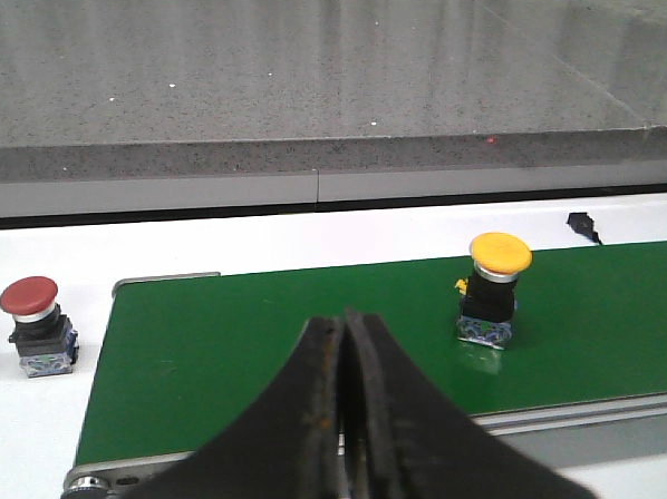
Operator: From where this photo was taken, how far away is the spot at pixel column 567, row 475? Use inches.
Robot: 14.4 inches
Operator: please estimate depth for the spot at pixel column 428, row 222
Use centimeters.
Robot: 61.8 centimeters
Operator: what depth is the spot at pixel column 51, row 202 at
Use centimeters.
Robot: 58.6 centimeters
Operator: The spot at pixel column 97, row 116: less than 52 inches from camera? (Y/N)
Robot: Y
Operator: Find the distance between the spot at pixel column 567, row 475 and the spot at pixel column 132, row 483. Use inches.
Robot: 10.6 inches
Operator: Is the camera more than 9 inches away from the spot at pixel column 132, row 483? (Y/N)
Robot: Y
